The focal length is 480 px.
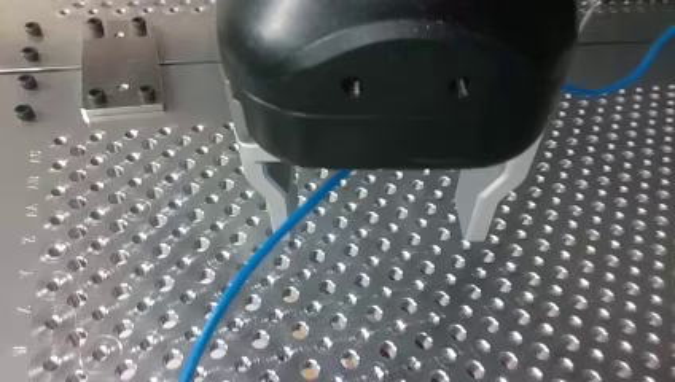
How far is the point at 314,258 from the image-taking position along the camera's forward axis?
27.4cm

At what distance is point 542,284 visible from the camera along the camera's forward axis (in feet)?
0.93

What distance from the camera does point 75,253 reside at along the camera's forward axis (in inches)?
9.78

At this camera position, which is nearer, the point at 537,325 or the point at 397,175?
the point at 537,325

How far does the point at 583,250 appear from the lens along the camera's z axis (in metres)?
0.30

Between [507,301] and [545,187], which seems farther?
[545,187]

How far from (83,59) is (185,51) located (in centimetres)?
6.9

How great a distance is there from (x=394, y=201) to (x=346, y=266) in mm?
59

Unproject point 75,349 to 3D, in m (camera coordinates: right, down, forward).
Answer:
(-0.121, 0.065, 0.219)

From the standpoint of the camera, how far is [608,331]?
270 mm

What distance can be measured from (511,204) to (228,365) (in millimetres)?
203

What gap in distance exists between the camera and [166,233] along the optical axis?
0.26 metres

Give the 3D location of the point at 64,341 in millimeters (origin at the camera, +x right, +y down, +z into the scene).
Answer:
(-127, 62, 221)

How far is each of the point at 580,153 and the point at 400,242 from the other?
0.568 feet

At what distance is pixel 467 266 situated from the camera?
28.2cm

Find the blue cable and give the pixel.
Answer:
(239,282)

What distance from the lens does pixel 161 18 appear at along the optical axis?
0.39 meters

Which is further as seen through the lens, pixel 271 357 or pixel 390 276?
pixel 390 276
